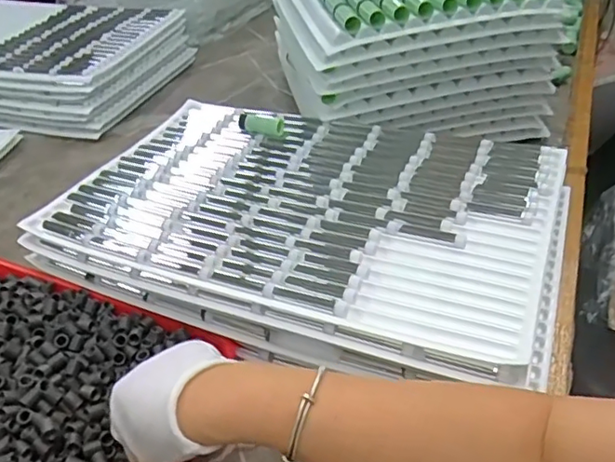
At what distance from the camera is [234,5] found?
1268 millimetres

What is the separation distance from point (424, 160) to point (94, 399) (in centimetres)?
41.3

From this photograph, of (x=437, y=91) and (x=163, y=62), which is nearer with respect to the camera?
(x=437, y=91)

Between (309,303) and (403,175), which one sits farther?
(403,175)

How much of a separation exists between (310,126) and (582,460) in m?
0.51

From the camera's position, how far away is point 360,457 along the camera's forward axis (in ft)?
1.11

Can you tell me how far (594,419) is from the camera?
0.30 metres

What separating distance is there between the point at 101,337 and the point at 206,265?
11.4 centimetres

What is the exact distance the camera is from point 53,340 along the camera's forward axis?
0.51 meters

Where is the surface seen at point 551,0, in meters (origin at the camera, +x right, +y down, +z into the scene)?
(0.293, -0.277, 0.683)

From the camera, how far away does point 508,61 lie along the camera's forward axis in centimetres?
71.6

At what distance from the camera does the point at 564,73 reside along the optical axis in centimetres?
92.6

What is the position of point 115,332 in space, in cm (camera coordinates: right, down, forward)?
(-17.5, 9.2, 52.0)

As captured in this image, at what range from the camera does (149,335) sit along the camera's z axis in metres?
0.52

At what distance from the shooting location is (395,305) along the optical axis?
0.47 meters

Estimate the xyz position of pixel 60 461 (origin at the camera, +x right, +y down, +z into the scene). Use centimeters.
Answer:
(-19.3, 18.0, 44.5)

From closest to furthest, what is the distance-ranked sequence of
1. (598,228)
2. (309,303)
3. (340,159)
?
(309,303), (340,159), (598,228)

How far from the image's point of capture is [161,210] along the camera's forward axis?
594mm

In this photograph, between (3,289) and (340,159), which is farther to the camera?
(340,159)

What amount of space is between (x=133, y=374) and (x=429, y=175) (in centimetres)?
36.7

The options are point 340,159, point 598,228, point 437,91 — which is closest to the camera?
point 340,159

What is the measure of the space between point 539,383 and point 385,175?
0.856 feet

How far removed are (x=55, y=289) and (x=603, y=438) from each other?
49.3 centimetres
